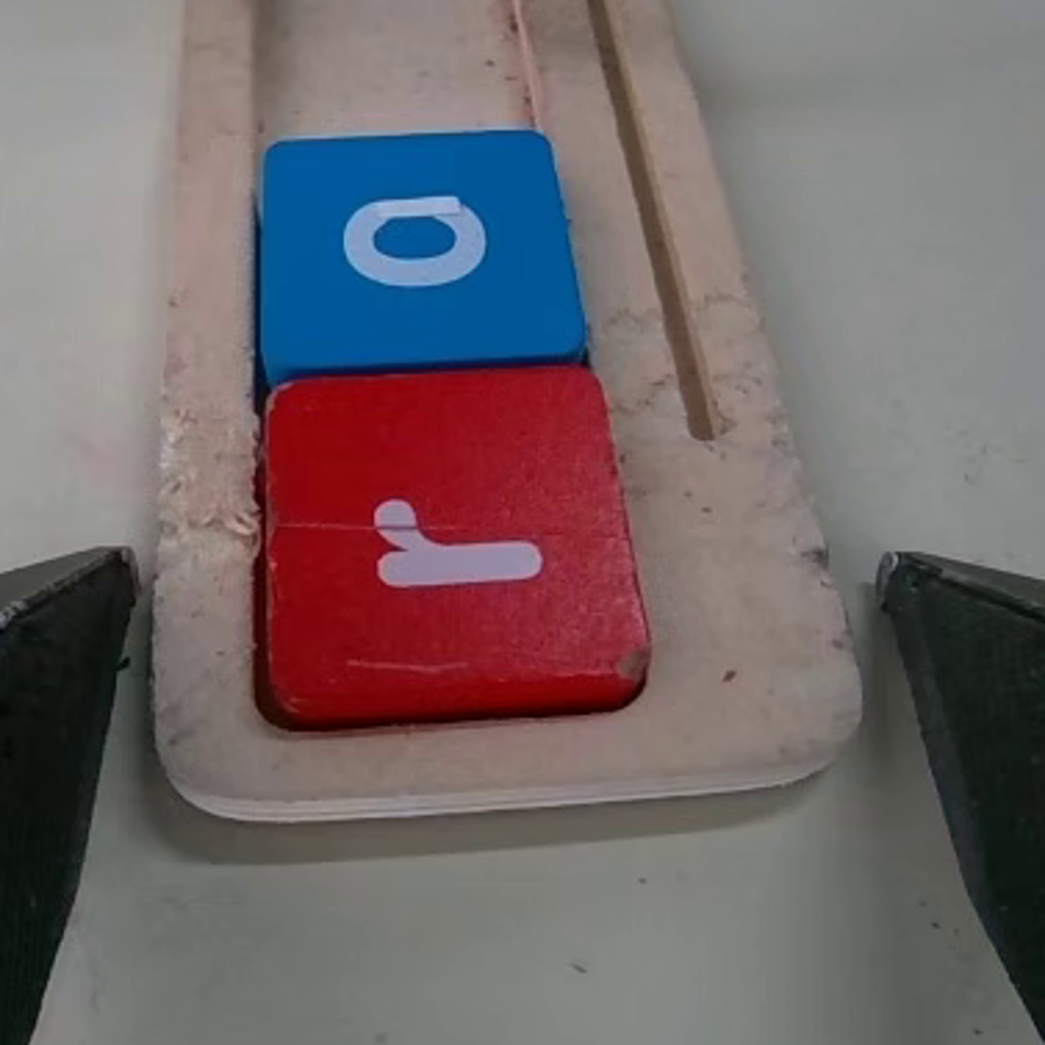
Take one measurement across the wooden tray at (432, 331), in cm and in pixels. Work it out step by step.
Real span ≈ 6.0 cm
Endpoints: (170, 331), (760, 331)
Span in pixels = 760 − 170 = 590 px
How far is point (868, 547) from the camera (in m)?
0.106
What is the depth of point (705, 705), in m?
0.092
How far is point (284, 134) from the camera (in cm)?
12.6
